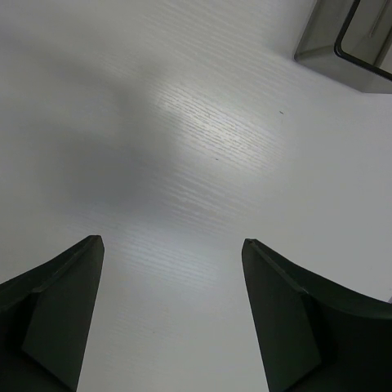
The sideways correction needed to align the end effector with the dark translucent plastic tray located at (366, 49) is six inches right.
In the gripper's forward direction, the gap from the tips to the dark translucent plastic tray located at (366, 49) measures seven inches.
